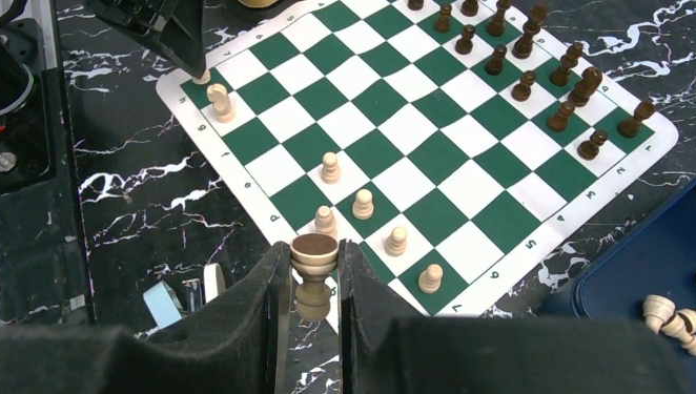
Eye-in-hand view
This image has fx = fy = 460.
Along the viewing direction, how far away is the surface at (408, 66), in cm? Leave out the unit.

42.3

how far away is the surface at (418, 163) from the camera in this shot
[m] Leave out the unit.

0.375

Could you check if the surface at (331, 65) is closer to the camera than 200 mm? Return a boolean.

False

